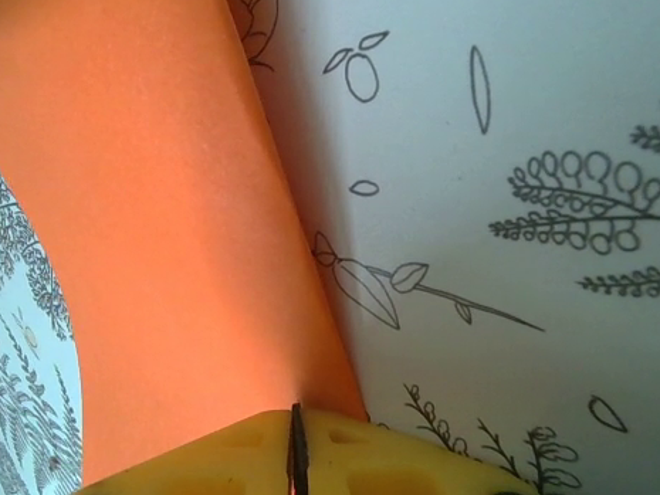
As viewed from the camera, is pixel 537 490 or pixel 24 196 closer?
pixel 537 490

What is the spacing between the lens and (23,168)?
120 millimetres

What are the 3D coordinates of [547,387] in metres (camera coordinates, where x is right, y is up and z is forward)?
(0.024, -0.015, 0.063)

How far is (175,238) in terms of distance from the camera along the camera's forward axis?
0.302 ft

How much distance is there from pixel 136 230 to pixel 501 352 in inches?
2.58

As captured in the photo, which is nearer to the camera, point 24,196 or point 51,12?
point 51,12

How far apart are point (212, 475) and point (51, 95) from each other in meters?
0.074

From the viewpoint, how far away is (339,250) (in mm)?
76

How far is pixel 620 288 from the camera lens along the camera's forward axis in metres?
0.055

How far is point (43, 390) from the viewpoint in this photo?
18.7 centimetres

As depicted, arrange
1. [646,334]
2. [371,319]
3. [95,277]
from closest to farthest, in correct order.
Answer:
[646,334] < [371,319] < [95,277]

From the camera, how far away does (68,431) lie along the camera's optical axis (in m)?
0.183

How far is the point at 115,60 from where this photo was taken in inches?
3.25

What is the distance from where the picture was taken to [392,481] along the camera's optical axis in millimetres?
73

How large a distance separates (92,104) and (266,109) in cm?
3.6

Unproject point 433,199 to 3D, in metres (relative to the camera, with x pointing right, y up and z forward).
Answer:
(0.012, 0.006, 0.064)

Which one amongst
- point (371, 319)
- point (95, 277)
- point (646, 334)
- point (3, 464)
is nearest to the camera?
point (646, 334)

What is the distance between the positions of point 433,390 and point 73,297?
9.4 centimetres

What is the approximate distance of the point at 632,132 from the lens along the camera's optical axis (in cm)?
4.9

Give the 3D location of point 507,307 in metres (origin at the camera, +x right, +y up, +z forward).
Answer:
(0.020, -0.007, 0.063)

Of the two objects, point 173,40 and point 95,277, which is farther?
point 95,277

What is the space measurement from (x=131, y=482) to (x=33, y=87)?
77 millimetres

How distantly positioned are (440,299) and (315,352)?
22mm
